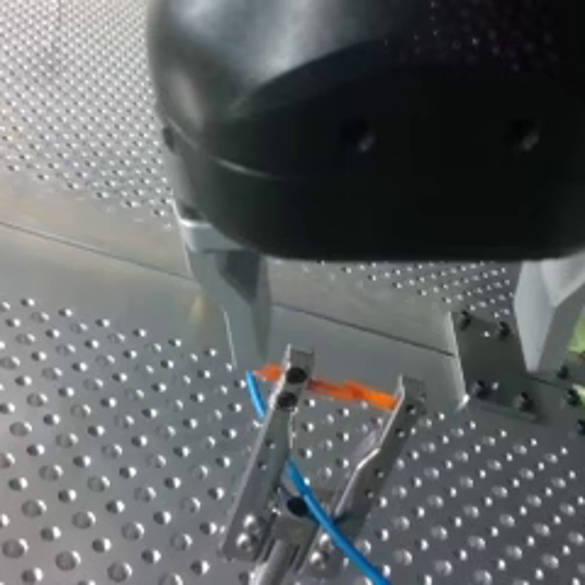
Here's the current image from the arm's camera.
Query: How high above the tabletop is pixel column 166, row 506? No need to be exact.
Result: approximately 0 centimetres
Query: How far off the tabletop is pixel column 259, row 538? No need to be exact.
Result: approximately 11 centimetres
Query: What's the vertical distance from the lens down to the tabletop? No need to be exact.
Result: approximately 26 centimetres
